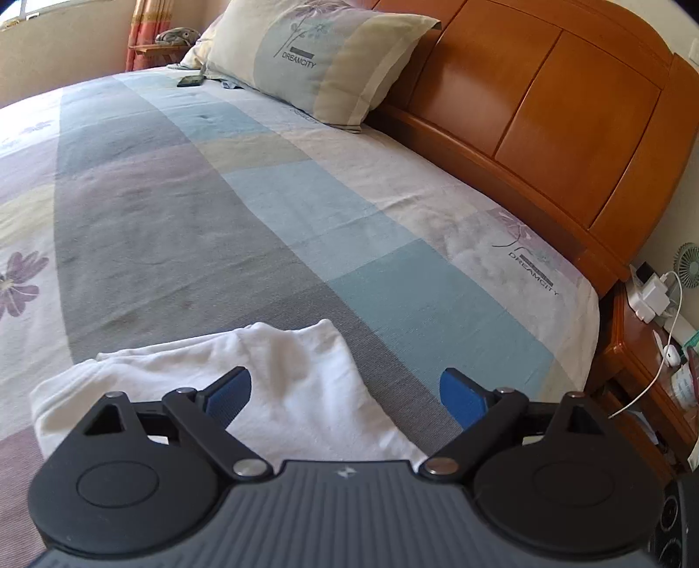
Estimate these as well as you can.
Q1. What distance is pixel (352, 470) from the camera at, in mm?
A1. Roughly 62 millimeters

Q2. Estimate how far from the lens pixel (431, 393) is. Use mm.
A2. Roughly 231 millimeters

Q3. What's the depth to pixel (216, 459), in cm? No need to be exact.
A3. Roughly 6 centimeters

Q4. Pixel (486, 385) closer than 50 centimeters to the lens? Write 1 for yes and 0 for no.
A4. 1

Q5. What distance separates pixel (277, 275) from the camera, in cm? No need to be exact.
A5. Roughly 26 centimeters

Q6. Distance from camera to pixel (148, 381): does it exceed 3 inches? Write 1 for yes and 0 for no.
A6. 1

